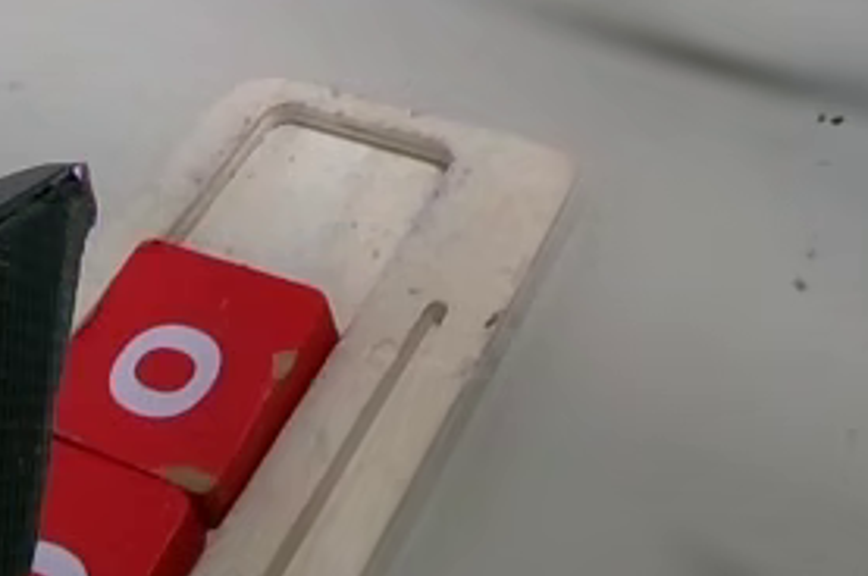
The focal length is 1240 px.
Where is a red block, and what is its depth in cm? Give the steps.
Location: (198, 355)
Edge pixels: (130, 465), (247, 268)
Size in the image = √((247 − 130)² + (465 − 268)²) = 229 px
Actual size ≈ 3.1 cm
Depth = focal length × actual size / size in the image = 1240 × 3.1 / 229 = 16.8 cm
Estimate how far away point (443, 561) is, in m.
0.15
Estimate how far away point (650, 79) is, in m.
0.20
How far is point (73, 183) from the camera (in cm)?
10.2
